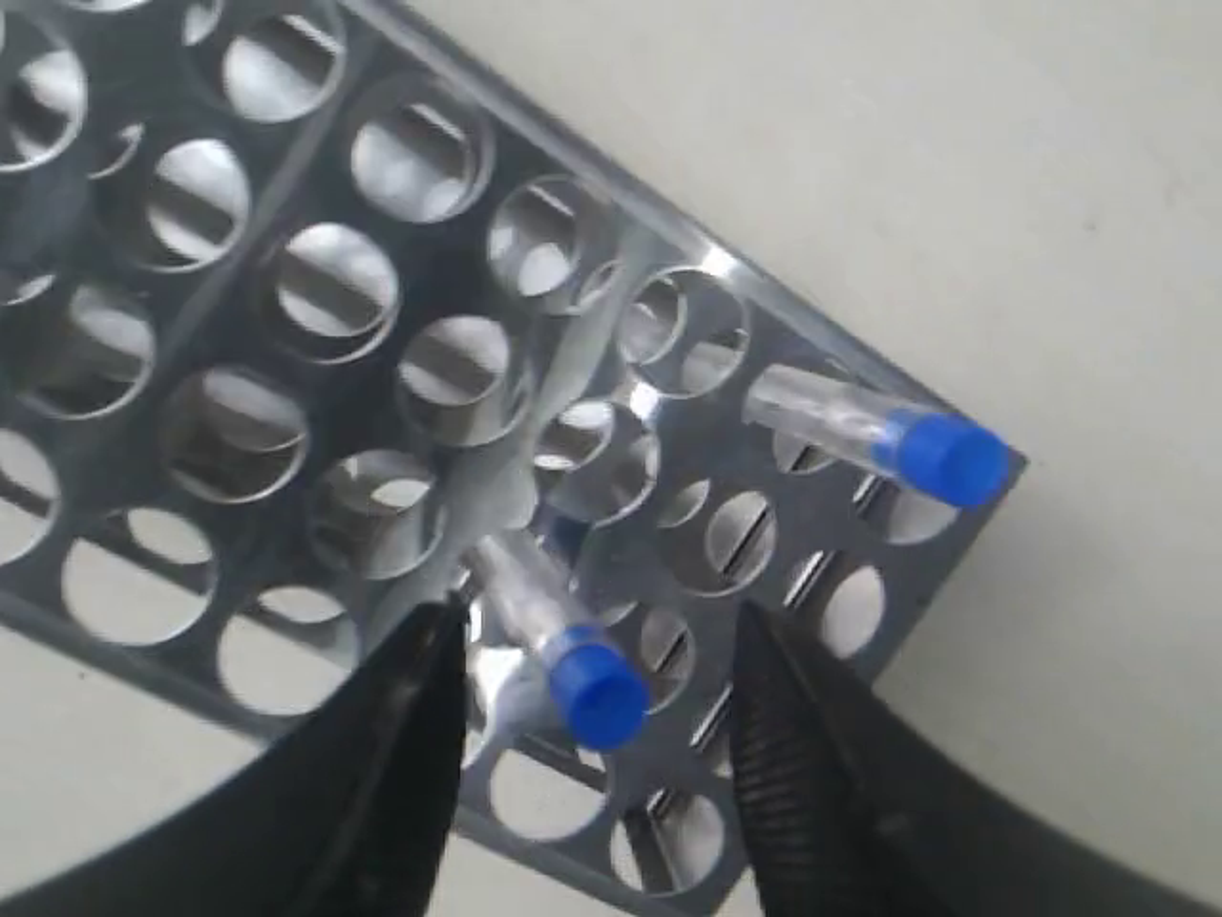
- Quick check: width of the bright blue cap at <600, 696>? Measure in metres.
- about 0.015 m
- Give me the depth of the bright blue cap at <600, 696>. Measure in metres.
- about 0.130 m
